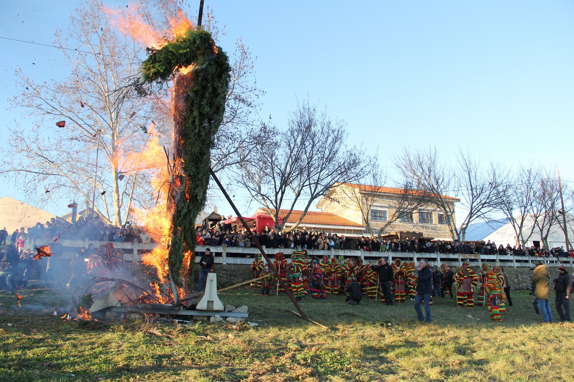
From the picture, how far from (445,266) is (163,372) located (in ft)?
47.5

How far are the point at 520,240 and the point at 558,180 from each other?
11829 mm

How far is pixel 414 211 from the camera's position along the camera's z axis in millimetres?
29953

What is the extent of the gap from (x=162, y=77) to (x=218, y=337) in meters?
5.50

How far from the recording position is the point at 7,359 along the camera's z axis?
16.2 ft

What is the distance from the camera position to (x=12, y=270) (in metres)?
10.6

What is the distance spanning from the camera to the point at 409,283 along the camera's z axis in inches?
595

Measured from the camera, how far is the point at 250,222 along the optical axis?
25.5 m

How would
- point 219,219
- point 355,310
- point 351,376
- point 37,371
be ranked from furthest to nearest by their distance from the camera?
point 219,219 → point 355,310 → point 351,376 → point 37,371

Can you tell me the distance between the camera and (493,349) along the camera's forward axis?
7539 millimetres

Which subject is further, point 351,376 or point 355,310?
point 355,310

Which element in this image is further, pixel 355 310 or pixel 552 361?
pixel 355 310

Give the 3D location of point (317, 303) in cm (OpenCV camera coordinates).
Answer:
(100, 363, 1245)

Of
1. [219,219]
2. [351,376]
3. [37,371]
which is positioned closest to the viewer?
[37,371]

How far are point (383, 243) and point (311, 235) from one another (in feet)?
17.7

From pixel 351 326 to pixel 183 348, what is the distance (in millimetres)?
4292

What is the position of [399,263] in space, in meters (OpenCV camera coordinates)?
(4.58, 2.98, 15.77)

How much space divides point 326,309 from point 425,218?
104 feet

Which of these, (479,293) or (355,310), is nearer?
(355,310)

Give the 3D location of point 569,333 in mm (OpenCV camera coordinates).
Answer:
(7017, 3542, 9594)

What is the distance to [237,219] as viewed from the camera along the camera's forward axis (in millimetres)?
24469

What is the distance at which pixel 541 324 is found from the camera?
10.9 meters

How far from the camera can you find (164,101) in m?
8.80
